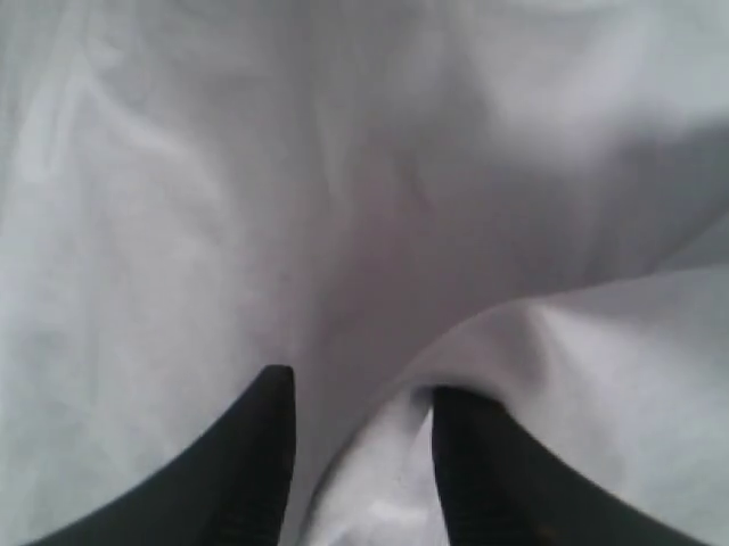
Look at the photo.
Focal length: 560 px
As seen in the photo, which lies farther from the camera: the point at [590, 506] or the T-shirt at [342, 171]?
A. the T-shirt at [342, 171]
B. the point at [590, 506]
A. the T-shirt at [342, 171]
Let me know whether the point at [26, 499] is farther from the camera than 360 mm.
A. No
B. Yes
A. No
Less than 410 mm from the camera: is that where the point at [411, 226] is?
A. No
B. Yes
B. Yes
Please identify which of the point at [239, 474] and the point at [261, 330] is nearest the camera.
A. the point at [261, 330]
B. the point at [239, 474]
B. the point at [239, 474]
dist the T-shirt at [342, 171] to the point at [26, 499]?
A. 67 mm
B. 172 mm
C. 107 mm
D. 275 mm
B. 172 mm
